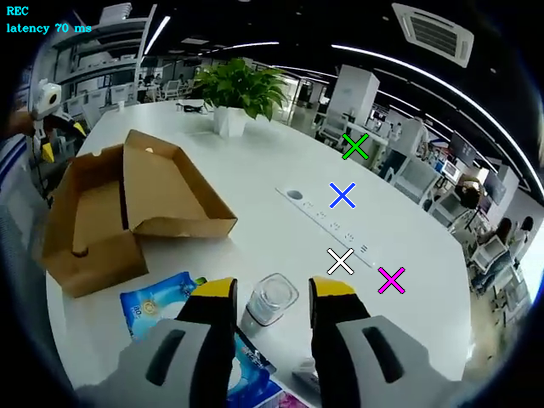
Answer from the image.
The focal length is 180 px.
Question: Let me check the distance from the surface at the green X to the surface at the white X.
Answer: Approximately 2939 millimeters

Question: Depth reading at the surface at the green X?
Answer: Approximately 2733 millimeters

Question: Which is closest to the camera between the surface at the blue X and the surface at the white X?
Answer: The surface at the white X

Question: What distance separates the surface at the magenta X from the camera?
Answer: Approximately 283 millimeters

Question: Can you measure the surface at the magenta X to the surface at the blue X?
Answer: Approximately 296 millimeters

